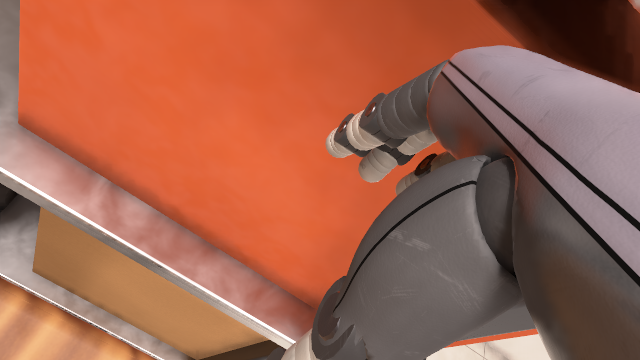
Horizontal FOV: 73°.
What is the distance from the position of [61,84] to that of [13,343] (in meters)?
0.202

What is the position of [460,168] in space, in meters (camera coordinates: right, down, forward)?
(0.026, -0.002, 0.079)

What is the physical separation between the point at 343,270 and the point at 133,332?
560 millimetres

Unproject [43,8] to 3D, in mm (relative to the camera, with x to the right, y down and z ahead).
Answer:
(-191, -119, 299)

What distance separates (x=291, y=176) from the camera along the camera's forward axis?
0.347 m

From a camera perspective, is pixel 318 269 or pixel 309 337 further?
pixel 318 269

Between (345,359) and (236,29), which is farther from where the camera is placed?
(236,29)

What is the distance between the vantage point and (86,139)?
409 mm

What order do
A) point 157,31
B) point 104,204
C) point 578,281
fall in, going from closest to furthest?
point 578,281
point 157,31
point 104,204

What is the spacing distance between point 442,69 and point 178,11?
0.200 m

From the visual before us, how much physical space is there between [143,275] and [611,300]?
1.987 ft

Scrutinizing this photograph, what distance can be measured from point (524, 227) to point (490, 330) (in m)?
0.300

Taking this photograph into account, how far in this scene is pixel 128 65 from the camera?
0.314 metres

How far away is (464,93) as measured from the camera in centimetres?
9.9

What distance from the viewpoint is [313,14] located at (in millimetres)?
235

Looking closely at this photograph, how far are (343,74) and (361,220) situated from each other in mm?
142

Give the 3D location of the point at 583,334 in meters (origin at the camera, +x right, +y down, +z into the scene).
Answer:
(0.033, 0.019, 0.054)

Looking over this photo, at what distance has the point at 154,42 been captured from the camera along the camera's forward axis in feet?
0.947

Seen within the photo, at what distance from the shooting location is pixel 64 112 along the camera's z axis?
38.7 cm

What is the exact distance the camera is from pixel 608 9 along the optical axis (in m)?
0.334

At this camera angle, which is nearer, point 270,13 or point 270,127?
point 270,13

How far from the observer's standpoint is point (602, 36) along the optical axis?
29.4cm

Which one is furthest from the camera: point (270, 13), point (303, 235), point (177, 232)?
point (177, 232)
